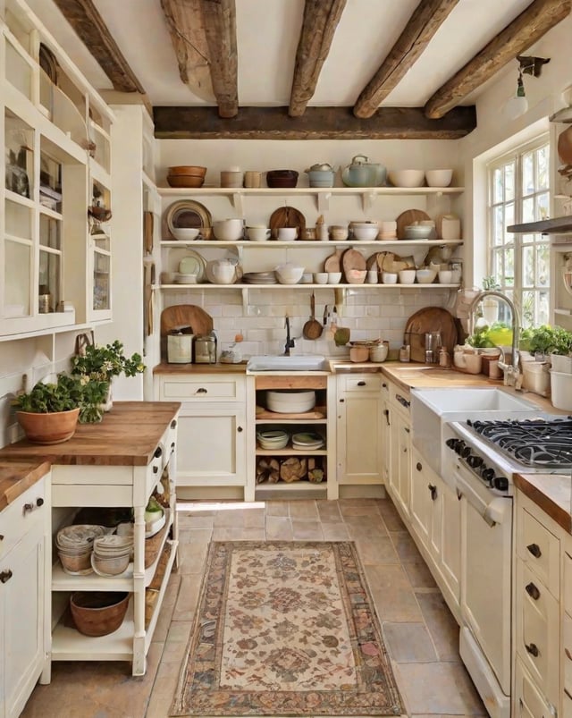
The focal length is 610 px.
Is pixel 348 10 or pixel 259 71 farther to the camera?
pixel 259 71

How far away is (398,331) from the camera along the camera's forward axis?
15.9ft

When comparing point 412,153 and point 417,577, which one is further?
point 412,153

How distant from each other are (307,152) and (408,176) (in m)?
0.79

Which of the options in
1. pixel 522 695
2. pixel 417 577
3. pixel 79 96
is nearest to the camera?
pixel 522 695

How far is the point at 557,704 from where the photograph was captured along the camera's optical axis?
155cm

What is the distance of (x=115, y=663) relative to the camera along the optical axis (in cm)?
241

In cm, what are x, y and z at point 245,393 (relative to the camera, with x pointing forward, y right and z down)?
(427, -28, 24)

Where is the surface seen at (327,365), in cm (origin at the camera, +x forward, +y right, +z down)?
(460, 31, 5)

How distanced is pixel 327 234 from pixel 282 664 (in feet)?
10.0

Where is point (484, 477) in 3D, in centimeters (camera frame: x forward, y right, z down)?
(201, 65, 39)

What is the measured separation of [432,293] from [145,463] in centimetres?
322

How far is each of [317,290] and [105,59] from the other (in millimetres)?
2217

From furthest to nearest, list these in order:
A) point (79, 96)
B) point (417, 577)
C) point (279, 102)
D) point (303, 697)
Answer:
point (279, 102) > point (417, 577) > point (79, 96) > point (303, 697)

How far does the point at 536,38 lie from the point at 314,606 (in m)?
2.98

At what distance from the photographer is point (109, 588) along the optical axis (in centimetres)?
228

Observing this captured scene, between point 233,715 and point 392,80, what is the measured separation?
10.8 ft

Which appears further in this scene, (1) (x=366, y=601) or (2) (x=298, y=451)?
(2) (x=298, y=451)

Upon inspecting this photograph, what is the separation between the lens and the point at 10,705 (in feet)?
6.03

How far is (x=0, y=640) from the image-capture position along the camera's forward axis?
5.74 feet

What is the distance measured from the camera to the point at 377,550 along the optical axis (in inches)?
138

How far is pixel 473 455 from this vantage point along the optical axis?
2.23 metres

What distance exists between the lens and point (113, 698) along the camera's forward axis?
221cm
